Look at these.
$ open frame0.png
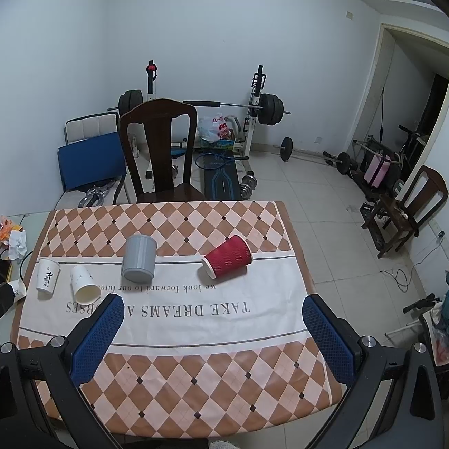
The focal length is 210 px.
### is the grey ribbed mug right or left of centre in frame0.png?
left

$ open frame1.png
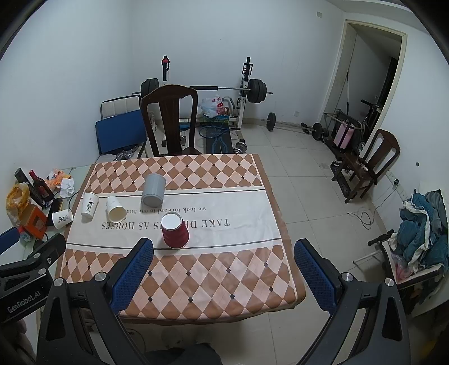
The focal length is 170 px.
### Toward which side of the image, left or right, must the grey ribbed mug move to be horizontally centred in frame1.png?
right

